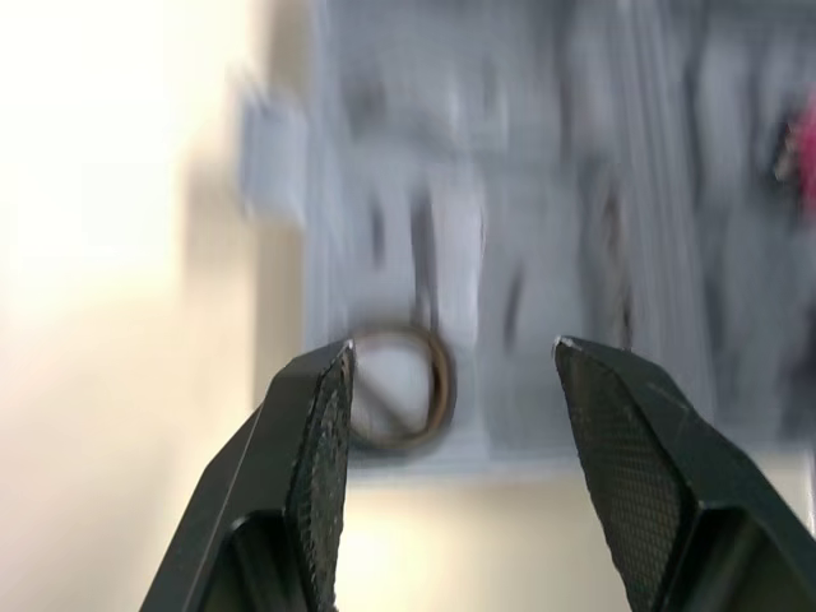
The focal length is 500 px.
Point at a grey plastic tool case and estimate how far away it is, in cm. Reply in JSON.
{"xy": [511, 114], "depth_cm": 18.0}
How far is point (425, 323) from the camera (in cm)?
15.9
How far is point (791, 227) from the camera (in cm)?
18.7
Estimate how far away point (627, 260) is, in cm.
17.6
